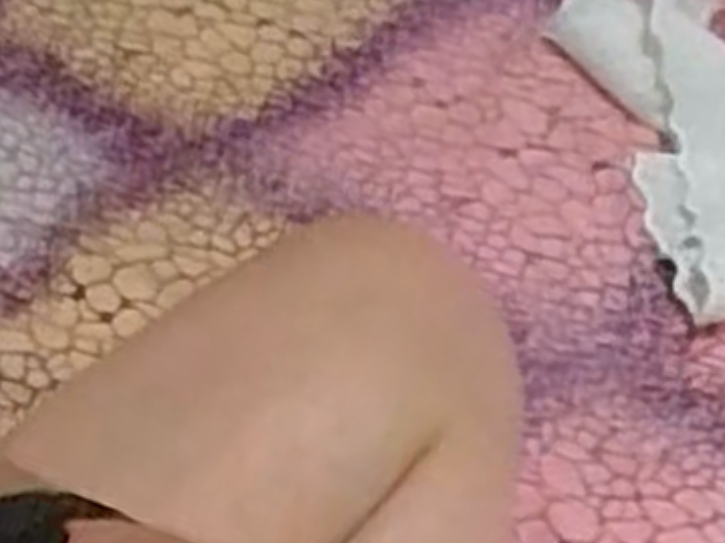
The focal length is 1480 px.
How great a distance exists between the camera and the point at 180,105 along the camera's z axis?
0.82 meters

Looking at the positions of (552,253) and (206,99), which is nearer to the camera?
(552,253)

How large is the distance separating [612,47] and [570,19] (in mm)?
38

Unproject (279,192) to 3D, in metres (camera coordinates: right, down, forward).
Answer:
(-0.041, -0.040, 0.745)

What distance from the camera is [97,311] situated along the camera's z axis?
2.305ft

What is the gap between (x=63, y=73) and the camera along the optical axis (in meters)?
0.84

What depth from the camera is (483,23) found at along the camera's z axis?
0.85 meters

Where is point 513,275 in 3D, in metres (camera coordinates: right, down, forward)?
(0.074, 0.002, 0.715)

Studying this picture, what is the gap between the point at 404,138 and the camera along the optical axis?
781 millimetres

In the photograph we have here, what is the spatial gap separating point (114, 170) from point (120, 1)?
168 mm

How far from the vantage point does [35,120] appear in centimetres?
81.2

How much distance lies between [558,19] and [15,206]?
317 millimetres

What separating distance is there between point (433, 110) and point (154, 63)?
169 mm

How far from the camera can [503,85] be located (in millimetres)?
805

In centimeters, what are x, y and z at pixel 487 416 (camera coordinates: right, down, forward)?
(4.3, 4.9, 50.4)

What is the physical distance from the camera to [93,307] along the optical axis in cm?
70.4

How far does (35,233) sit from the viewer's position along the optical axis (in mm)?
749

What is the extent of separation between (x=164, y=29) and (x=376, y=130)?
0.16 metres

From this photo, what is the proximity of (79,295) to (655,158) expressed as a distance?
292 millimetres
